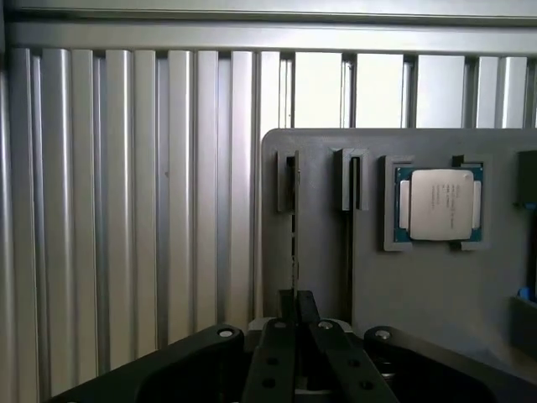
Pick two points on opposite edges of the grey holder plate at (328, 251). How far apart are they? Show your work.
Actual size ≈ 17.0 cm
Edges: (263, 247), (526, 247)
Size in the image = 526 - 263 = 263 px
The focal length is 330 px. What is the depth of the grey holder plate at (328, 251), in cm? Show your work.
Depth = focal length * actual size / size in the image = 330 * 17.0 / 263 = 21.3 cm
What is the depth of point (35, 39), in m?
0.208
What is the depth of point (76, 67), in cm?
20.9
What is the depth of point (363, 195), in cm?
18.5
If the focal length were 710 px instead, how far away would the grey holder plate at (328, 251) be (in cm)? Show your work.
Depth = focal length * actual size / size in the image = 710 * 17.0 / 263 = 45.9 cm
